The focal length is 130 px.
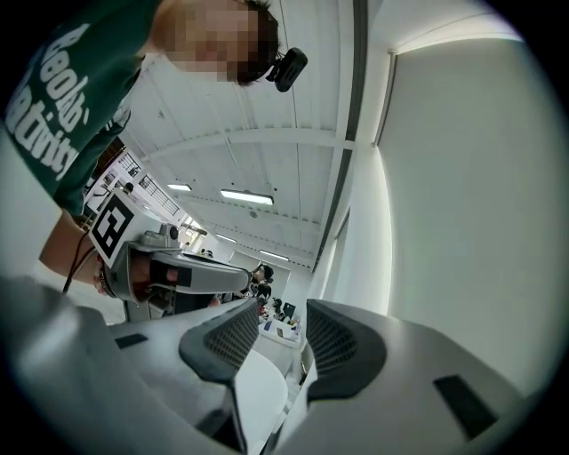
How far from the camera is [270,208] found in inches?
115.09

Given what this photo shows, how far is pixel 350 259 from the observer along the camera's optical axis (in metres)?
0.60

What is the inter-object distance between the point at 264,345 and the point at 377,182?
1732mm

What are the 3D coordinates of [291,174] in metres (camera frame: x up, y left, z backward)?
(0.899, -0.099, -1.953)

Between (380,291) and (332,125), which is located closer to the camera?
(380,291)

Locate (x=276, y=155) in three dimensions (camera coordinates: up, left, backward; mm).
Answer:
(1099, 107, -1729)

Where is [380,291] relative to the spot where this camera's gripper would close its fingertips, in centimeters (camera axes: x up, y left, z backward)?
(-17.4, -38.3, -33.3)

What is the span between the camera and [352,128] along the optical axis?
109.5 centimetres

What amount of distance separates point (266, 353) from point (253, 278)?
91.8cm

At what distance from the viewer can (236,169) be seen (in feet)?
7.19

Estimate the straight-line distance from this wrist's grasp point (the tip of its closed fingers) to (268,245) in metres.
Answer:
4.05

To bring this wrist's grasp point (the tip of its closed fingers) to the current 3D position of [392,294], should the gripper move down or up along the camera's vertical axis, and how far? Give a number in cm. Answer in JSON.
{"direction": "down", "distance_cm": 17.5}

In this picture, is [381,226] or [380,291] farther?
[381,226]

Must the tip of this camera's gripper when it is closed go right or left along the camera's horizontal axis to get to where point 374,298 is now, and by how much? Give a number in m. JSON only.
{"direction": "right", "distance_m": 0.353}

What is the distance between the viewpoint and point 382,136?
78.3 centimetres

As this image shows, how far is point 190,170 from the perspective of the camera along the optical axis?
255.5 cm

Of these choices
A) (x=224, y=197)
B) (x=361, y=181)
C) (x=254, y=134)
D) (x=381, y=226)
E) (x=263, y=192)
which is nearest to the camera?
(x=381, y=226)

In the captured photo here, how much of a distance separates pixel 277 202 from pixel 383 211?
221.0cm

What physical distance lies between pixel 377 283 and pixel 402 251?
0.16 m

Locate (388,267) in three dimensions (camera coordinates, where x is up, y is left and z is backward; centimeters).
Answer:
(-14.2, -43.0, -47.5)

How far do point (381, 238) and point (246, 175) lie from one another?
2.31 m

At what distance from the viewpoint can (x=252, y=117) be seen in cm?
133.6

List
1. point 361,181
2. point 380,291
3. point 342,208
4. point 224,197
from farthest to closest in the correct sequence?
1. point 224,197
2. point 342,208
3. point 361,181
4. point 380,291

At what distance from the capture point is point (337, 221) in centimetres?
213.5

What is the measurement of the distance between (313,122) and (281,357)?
8.210 feet

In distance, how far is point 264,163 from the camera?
1915 millimetres

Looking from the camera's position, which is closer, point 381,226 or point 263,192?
point 381,226
